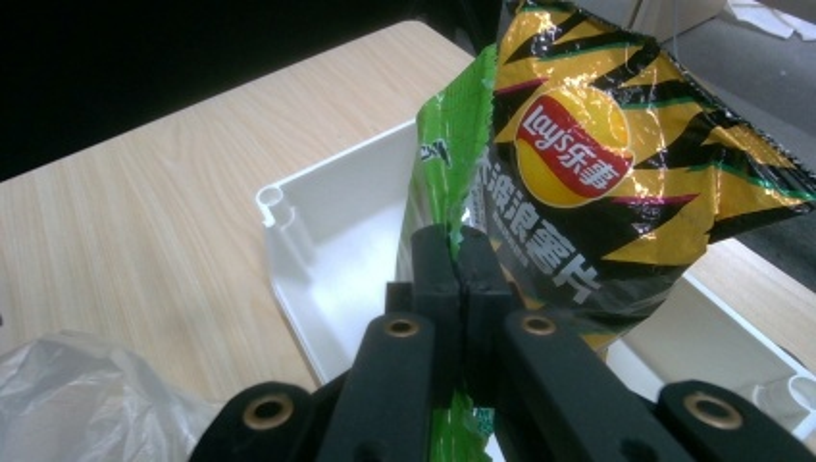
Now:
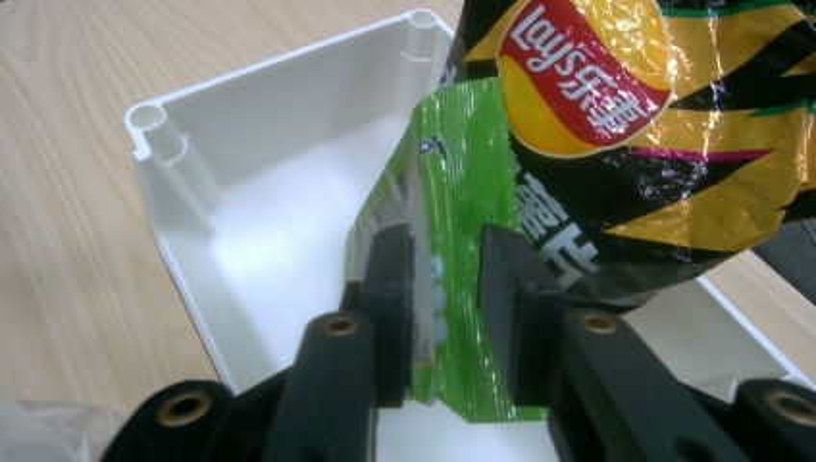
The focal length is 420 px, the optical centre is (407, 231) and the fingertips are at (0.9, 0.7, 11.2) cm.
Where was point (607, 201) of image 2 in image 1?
[600, 236]
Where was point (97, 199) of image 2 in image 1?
[226, 259]
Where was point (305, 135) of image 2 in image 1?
[376, 201]
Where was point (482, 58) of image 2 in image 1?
[504, 141]
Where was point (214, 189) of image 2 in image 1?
[310, 247]
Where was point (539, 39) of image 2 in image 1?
[542, 127]
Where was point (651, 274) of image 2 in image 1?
[638, 286]
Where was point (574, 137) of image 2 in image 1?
[572, 193]
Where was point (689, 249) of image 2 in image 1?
[657, 265]
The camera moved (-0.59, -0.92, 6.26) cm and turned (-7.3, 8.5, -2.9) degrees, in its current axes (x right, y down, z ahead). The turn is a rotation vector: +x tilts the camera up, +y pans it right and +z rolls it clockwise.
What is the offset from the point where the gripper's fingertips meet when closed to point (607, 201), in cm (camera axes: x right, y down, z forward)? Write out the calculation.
In image 1: (600, 236)
Lens distortion: small
Corrected for the turn = (600, 236) rotated by (7.3, -8.5, 2.9) degrees = (530, 191)
Parallax in x = 530 - 607 = -77 px
Pixels from centre = 530 - 407 = 123 px
Depth = (focal length * move right - pixels from centre * move ahead) / parallax = (420 * (-0.59) - 123 * 6.26) / (-77) = (-247.8 - 769.98) / (-77) = -1017.78 / (-77) = 13.2 cm
Right of the camera = (x - centre x) * depth / focal length = (607 - 407) * 13.2 / 420 = 6.3 cm
Down from the camera = (y - centre y) * depth / focal length = (201 - 231) * 13.2 / 420 = -0.9 cm
From the fingertips = (right, down, depth) - fingertips = (6.3, -0.9, 13.2) - (0.9, 0.7, 11.2) = (5.4, -1.6, 2.0) cm
Would the fingertips close on that exact spot? no
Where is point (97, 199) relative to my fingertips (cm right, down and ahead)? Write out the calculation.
In image 1: (226, 259)
Lens distortion: small
Corrected for the turn = (226, 259) rotated by (7.3, -8.5, 2.9) degrees = (146, 194)
Parallax in x = 146 - 97 = 49 px
Pixels from centre = 146 - 407 = -261 px
Depth = (focal length * move right - pixels from centre * move ahead) / parallax = (420 * (-0.59) - (-261) * 6.26) / 49 = (-247.8 - (-1633.86)) / 49 = 1386.06 / 49 = 28.3 cm
Right of the camera ~ -21.2 cm
Down from the camera ~ -2.2 cm
From the fingertips = (right, down, depth) - fingertips = (-21.2, -2.2, 28.3) - (0.9, 0.7, 11.2) = (-22.1, -2.9, 17.1) cm
Would the fingertips close on that exact spot? no
